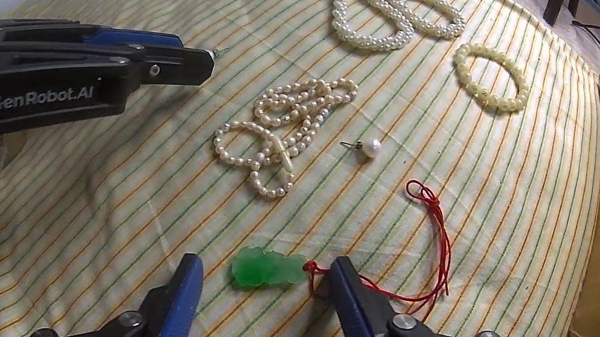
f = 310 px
Q1. Hooking the striped cloth @ [99, 206] and towing it rightward across the picture would take it which way, away from the centre or toward the centre?
A1. toward the centre

Q2. Want the striped cloth @ [99, 206] farther from the image centre? Push it from which side, right or left?
A2. right

